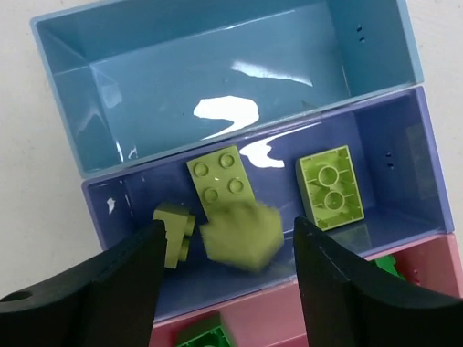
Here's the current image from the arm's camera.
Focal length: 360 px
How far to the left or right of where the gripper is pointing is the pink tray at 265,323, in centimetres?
right by 2.1 cm

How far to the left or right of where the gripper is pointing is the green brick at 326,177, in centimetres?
right by 5.8 cm

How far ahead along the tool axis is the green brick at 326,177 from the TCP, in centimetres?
6.4 cm

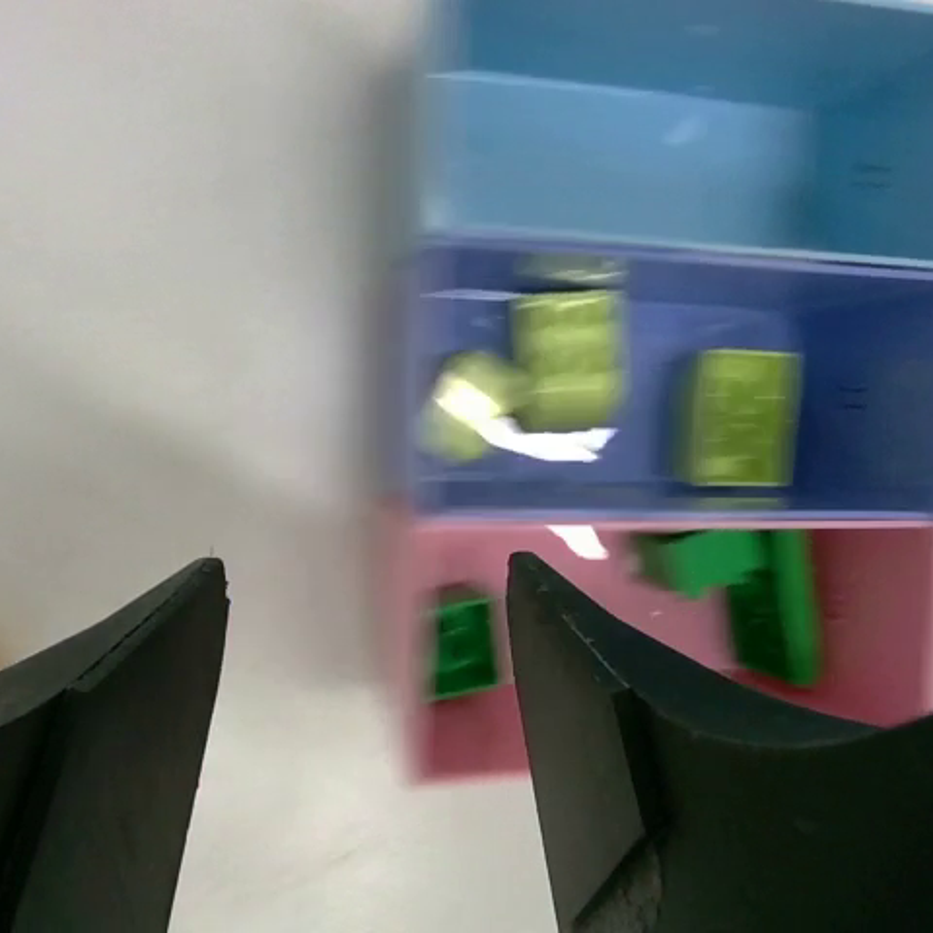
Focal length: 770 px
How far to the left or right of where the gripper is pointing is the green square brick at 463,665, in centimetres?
right by 2.9 cm

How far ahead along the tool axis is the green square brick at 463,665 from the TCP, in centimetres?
3.5 cm

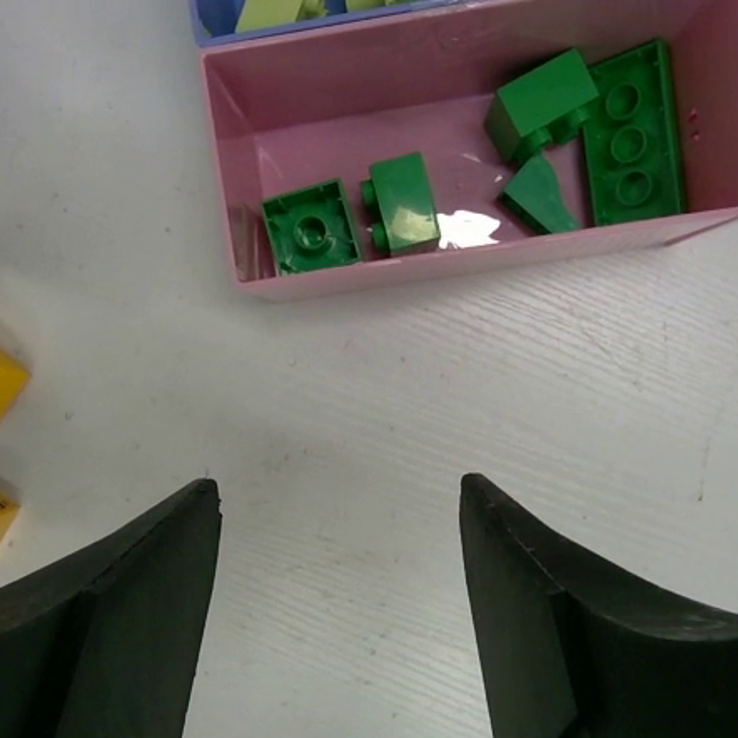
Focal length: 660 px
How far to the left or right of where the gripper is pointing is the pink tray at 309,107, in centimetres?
left by 1.4 cm

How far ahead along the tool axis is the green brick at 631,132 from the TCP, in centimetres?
15.4 cm

